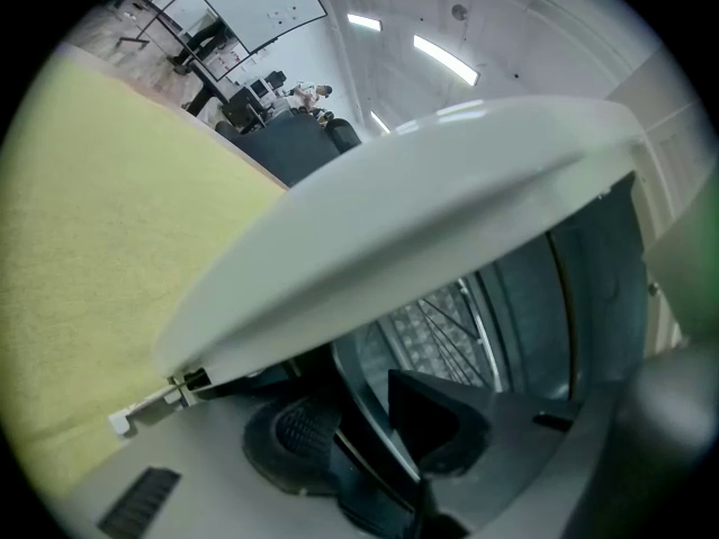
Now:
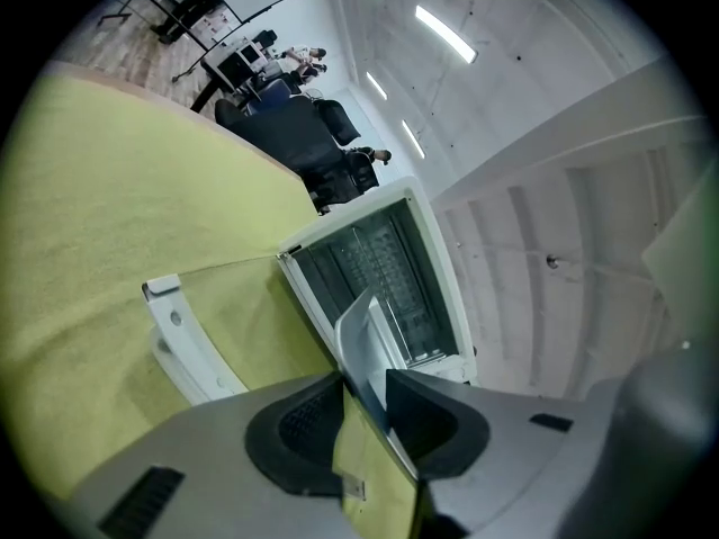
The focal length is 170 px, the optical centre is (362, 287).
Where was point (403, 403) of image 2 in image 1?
on the gripper
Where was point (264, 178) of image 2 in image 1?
[220, 177]
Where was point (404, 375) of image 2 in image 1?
on the gripper
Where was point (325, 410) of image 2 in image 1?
on the gripper
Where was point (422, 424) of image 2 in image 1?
on the gripper
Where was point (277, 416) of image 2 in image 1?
on the gripper
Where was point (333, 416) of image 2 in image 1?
on the gripper
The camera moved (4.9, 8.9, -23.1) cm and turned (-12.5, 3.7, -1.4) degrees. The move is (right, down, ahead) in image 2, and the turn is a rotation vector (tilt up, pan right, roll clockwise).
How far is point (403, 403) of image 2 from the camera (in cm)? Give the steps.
Same point in image 1: it moves with the camera, so can't triangulate
Depth ≈ 7.9 cm
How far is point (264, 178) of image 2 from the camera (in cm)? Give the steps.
Same point in image 1: (220, 177)
Lens distortion: too large to triangulate
Depth ≈ 34.5 cm
